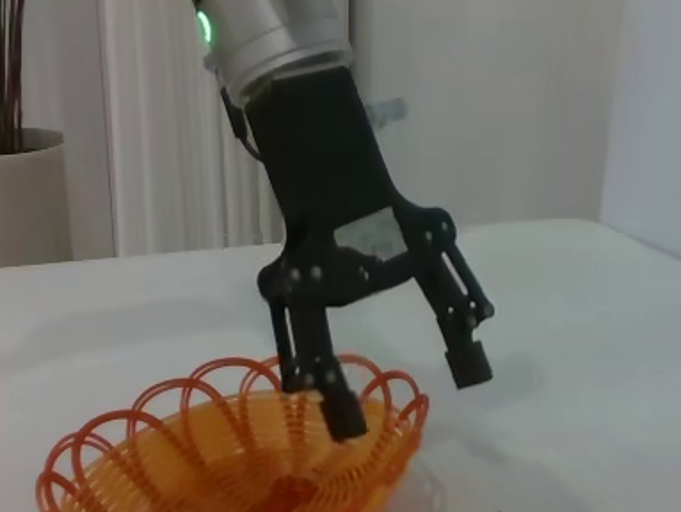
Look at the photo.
Depth of the spot at (546,82) from the viewer (centimeters)? Number only. 119.1
As seen in the photo, which lies farther from the camera: the spot at (598,349) or the spot at (525,255)? spot at (525,255)
Estimate the camera's range to the spot at (4,340). Answer in centimeters. Number only. 64.1
Guess how far the spot at (505,354) is from the lens. Answer in centimeters. Number only. 61.7
